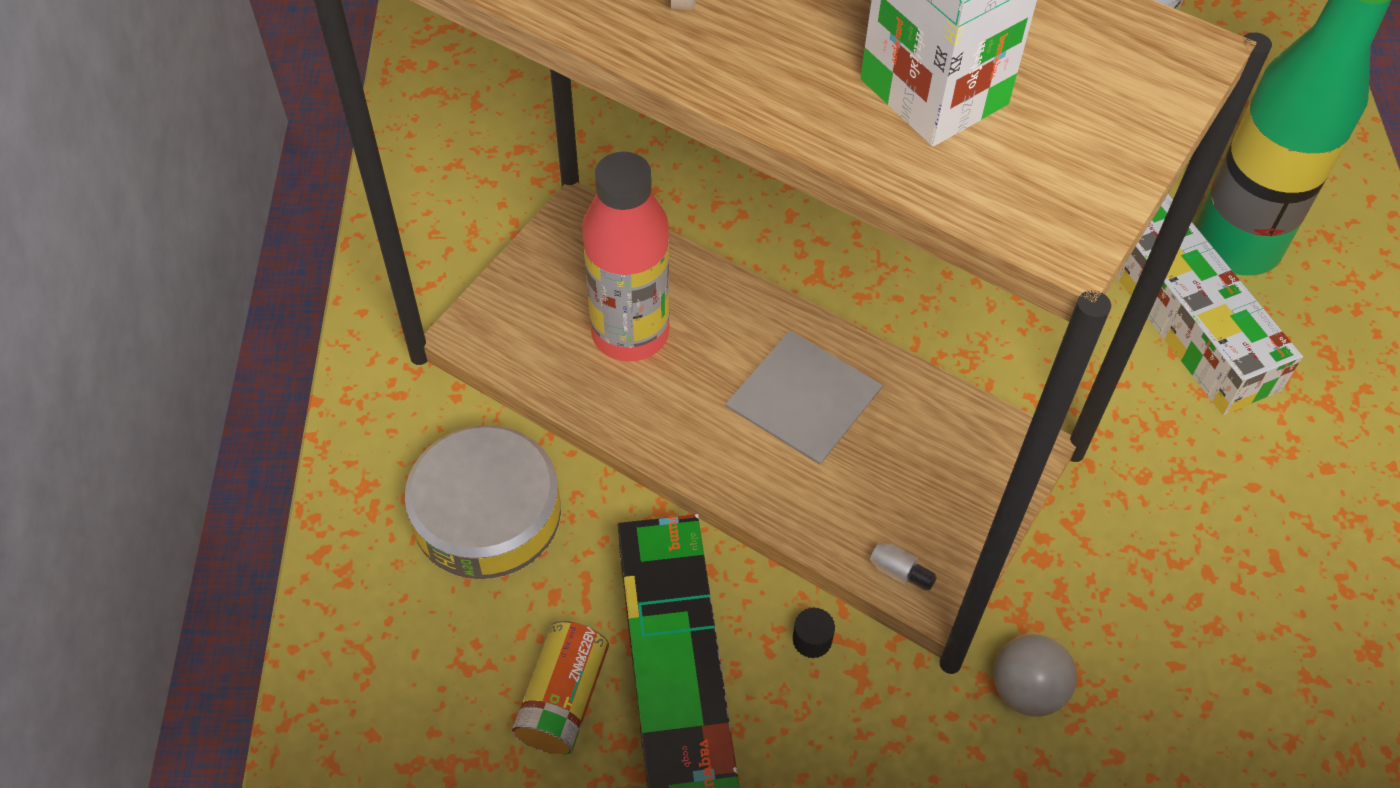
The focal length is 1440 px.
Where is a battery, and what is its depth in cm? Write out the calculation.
Pixel: (561, 688)
Edge pixels: (539, 749), (582, 625)
Span in pixels = sqrt((582 - 539)^2 + (749 - 625)^2) = 131 px
True span ≈ 6.6 cm
Depth = focal length * true span / span in pixels = 1440 * 6.6 / 131 = 72.5 cm
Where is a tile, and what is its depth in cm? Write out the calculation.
Pixel: (804, 397)
Edge pixels: (758, 367), (851, 425)
Span in pixels = sqrt((851 - 758)^2 + (425 - 367)^2) = 110 px
True span ≈ 6.7 cm
Depth = focal length * true span / span in pixels = 1440 * 6.7 / 110 = 87.7 cm
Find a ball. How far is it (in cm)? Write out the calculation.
Pixel: (1035, 675)
Edge pixels: (1005, 645), (1064, 704)
Span in pixels = sqrt((1064 - 1005)^2 + (704 - 645)^2) = 83 px
True span ≈ 4.2 cm
Depth = focal length * true span / span in pixels = 1440 * 4.2 / 83 = 72.9 cm
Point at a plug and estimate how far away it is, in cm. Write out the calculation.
Pixel: (901, 566)
Edge pixels: (874, 551), (933, 583)
Span in pixels = sqrt((933 - 874)^2 + (583 - 551)^2) = 67 px
True span ≈ 3.6 cm
Depth = focal length * true span / span in pixels = 1440 * 3.6 / 67 = 77.4 cm
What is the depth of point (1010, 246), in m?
0.53
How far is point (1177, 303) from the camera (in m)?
0.88
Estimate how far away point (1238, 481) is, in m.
0.85
